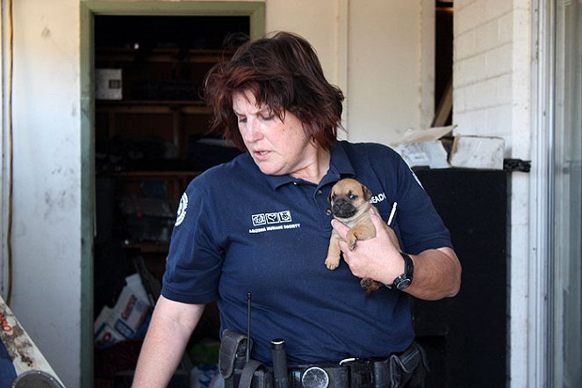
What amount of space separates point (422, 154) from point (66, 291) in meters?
2.36

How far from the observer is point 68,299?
4746 millimetres

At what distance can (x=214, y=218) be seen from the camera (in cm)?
184

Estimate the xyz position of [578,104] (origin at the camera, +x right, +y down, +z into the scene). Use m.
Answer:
(1.15, -0.36, 3.18)

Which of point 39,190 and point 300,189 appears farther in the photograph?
point 39,190

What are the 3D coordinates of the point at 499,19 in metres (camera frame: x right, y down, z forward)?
(0.94, -0.78, 3.56)

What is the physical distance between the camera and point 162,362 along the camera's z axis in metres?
1.89

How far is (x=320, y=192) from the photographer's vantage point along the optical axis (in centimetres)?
189

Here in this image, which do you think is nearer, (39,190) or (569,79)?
(569,79)

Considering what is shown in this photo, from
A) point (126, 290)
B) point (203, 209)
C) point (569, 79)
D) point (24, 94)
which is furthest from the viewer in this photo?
point (126, 290)

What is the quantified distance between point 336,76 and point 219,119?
289 centimetres

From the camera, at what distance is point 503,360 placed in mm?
3477

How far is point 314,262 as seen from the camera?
1808mm

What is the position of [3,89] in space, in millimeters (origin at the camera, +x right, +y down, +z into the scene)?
(-1677, -606, 4629)

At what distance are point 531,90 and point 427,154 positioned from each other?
53 centimetres

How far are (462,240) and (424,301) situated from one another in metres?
0.32

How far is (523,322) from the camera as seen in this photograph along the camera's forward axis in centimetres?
346

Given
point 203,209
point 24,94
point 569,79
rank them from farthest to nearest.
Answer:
point 24,94
point 569,79
point 203,209

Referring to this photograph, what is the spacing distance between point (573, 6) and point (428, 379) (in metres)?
1.68

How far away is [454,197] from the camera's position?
11.2 ft

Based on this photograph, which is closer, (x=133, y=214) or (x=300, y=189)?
(x=300, y=189)

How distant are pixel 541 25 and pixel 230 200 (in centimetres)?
208

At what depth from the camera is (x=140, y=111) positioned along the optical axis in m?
6.54
